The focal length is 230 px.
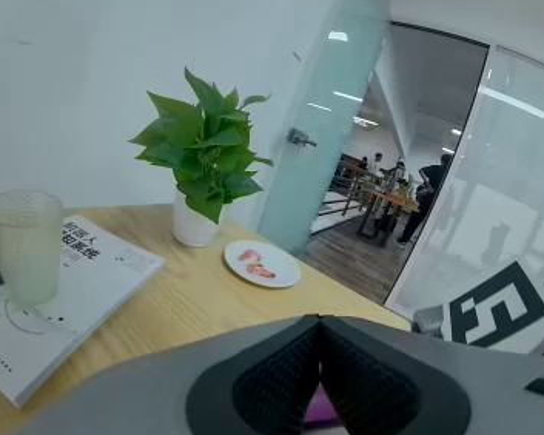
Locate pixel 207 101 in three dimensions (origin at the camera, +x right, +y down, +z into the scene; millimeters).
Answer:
(-92, -156, 298)

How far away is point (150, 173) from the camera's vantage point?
768 millimetres

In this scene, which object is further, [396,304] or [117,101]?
[396,304]

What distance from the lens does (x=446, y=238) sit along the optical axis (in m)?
1.468

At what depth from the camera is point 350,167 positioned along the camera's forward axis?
3.396m

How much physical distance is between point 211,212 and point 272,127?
2.764 feet

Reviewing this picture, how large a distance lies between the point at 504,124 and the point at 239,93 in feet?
6.038

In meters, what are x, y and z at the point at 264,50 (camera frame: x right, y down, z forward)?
(-0.056, -0.693, 0.845)

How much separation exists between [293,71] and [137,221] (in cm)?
99.1

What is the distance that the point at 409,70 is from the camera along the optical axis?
196.1 centimetres

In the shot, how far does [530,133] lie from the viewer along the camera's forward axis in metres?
0.994

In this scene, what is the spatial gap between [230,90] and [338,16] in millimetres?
861

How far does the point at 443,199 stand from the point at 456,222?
0.212 meters

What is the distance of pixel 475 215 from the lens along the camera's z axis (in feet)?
4.350

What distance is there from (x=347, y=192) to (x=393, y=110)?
150.5cm

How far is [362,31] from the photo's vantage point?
1245mm

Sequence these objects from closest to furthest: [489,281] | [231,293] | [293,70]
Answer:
1. [489,281]
2. [231,293]
3. [293,70]

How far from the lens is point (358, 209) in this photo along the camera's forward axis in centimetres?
389.5

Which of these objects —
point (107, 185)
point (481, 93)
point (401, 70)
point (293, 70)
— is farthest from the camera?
point (401, 70)

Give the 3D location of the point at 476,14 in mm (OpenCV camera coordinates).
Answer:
(1573, -1654, 1017)

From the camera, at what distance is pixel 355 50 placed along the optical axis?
1.286 m

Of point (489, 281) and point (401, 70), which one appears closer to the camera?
point (489, 281)
